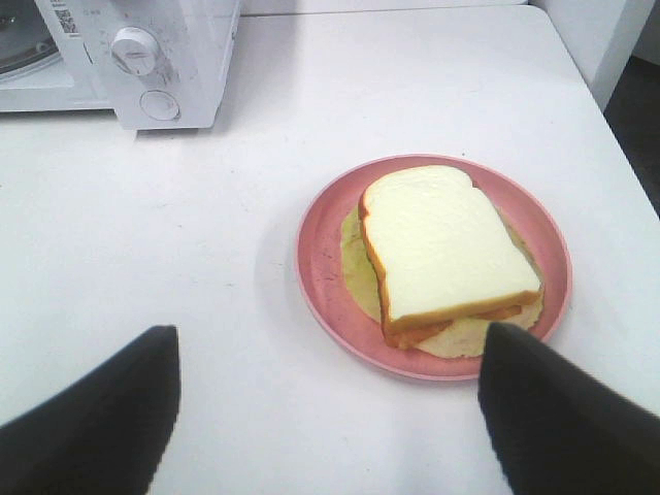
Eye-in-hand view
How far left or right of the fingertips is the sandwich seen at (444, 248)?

9 cm right.

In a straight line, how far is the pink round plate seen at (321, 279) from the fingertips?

Approximately 29 cm.

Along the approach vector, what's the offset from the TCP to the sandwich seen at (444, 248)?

Approximately 24 cm.

